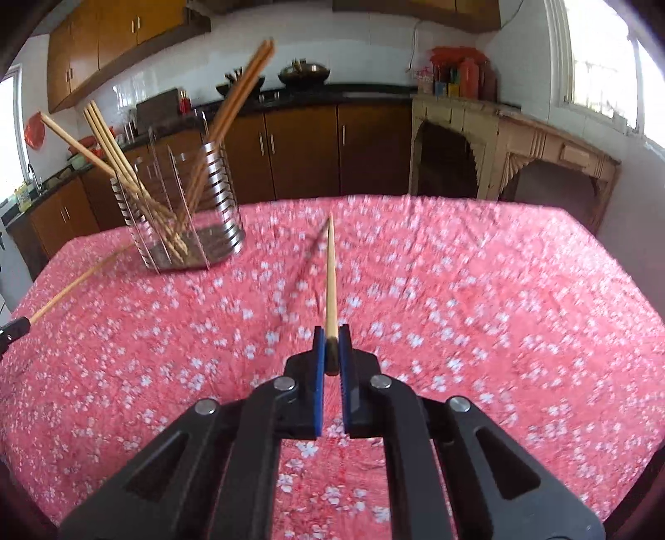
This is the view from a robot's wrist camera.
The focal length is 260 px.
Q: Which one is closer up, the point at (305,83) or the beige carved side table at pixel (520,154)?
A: beige carved side table at pixel (520,154)
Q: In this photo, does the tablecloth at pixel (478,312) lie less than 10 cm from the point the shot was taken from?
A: No.
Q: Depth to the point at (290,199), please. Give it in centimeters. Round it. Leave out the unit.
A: 144
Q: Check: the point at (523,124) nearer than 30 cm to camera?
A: No.
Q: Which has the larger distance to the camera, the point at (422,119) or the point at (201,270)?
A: point at (422,119)
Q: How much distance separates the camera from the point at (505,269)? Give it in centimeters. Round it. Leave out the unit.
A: 25
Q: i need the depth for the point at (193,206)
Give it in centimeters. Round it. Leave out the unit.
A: 23
